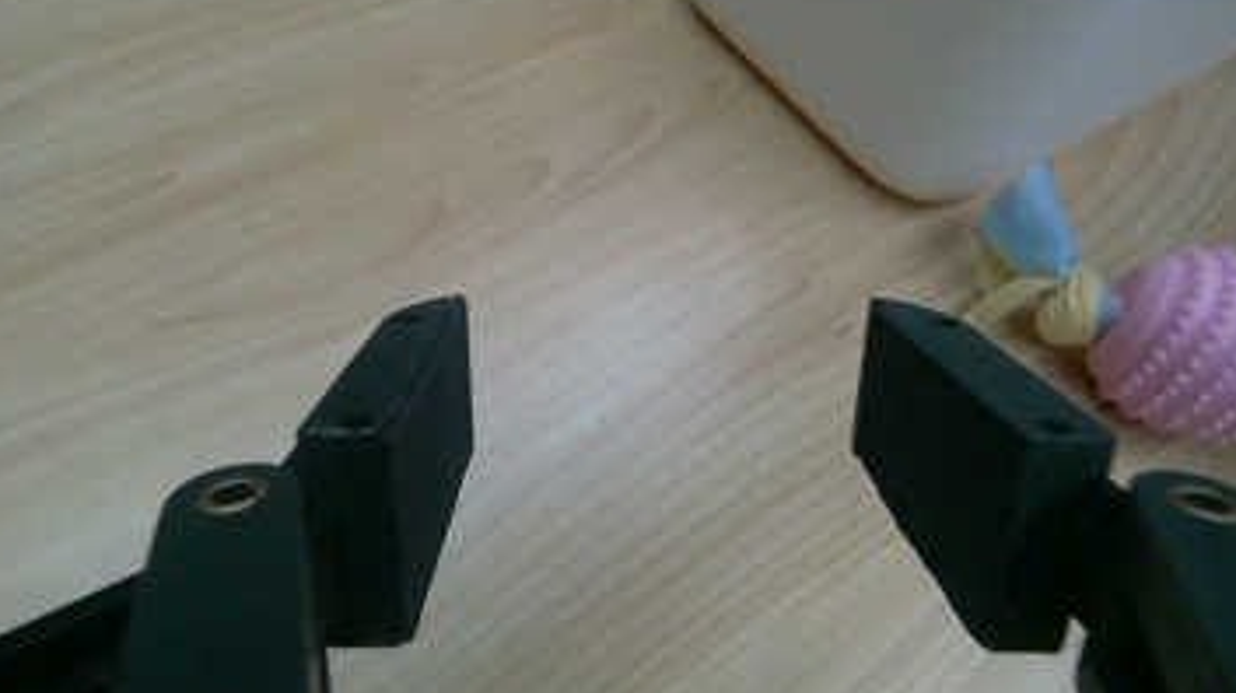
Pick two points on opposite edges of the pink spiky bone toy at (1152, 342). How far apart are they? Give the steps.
True size ≈ 5.1 cm
Opposite edges: (1124, 410), (1193, 249)
Size in the image = √((1193 − 1124)² + (410 − 249)²) = 175 px
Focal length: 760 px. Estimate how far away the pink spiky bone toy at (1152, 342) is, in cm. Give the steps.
Depth = focal length × true size ÷ size in the image = 760 × 5.1 ÷ 175 = 22.1 cm
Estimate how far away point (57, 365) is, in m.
0.23
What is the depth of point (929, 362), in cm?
8.5
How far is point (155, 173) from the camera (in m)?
0.27
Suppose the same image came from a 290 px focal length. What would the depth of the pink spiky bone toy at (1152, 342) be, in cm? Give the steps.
Depth = focal length × true size ÷ size in the image = 290 × 5.1 ÷ 175 = 8.5 cm
